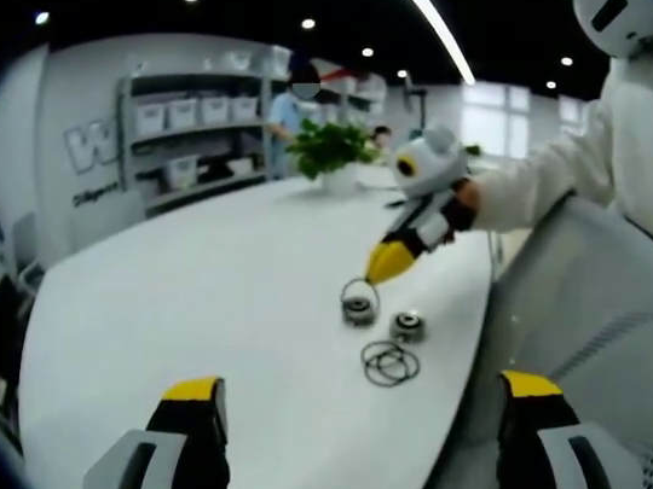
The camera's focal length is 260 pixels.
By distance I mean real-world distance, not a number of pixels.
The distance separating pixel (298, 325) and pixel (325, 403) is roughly 4.7 inches.
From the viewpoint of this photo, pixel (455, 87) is 158.3 inches away.
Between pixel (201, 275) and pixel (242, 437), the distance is 13.2 inches.
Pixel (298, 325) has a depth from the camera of 12.1 inches.
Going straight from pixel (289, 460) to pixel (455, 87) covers 226.0 inches.
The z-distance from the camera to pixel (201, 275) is 17.3 inches.
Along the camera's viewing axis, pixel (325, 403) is 7.8 inches out.
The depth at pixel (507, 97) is 134.9 inches.
